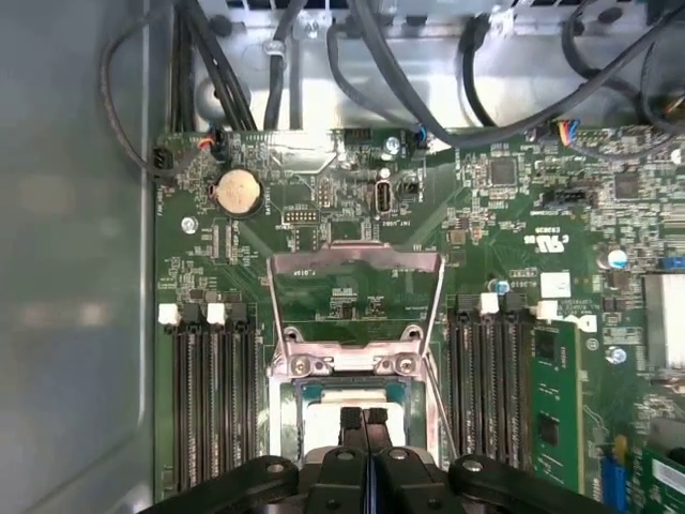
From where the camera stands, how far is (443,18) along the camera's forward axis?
0.689 feet

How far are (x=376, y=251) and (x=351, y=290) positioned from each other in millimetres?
21

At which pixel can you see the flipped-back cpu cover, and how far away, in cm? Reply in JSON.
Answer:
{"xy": [353, 254], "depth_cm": 19.4}

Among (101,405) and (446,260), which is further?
(446,260)

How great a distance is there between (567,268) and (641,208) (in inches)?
1.79

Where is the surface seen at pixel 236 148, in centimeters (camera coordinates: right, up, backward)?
(-4.9, 5.3, -19.9)

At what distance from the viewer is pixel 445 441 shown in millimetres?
189

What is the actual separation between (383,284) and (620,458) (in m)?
0.127

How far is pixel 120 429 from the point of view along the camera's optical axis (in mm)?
168

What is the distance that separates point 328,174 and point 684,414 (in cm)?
19.6

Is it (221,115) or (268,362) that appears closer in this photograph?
(268,362)

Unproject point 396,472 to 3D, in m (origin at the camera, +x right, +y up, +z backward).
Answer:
(0.014, -0.051, -0.102)

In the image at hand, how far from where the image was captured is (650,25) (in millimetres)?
213

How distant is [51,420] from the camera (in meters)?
0.128

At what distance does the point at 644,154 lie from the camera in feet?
0.649

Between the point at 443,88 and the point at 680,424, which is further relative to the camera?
the point at 443,88

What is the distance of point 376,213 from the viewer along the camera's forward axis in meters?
0.196

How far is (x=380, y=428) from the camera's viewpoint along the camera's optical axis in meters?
0.138

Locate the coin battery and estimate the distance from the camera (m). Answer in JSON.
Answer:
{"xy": [238, 190], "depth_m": 0.191}
